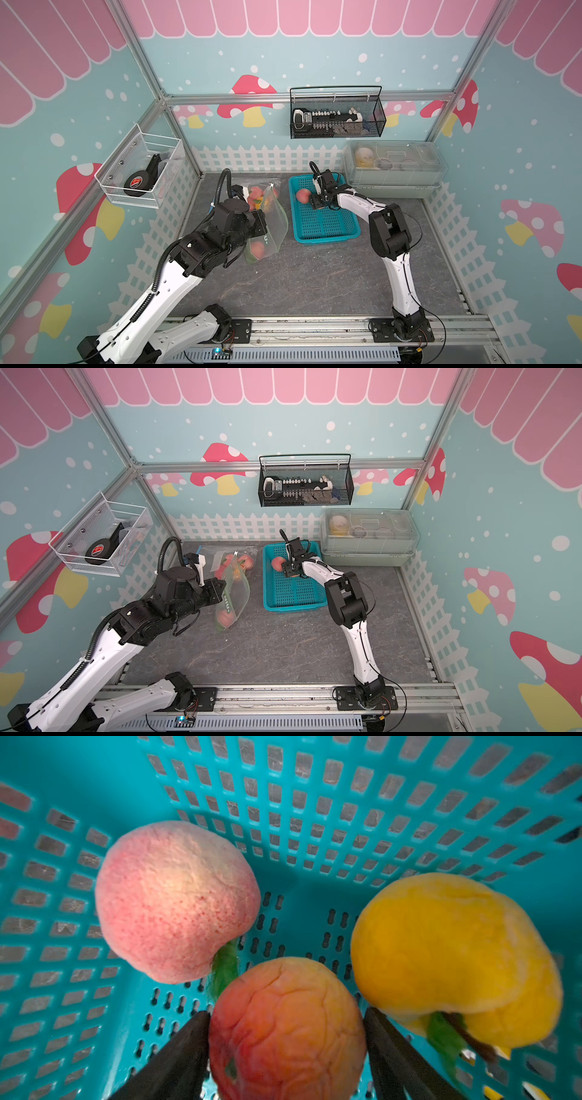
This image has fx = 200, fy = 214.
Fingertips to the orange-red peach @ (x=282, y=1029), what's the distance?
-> 27 mm
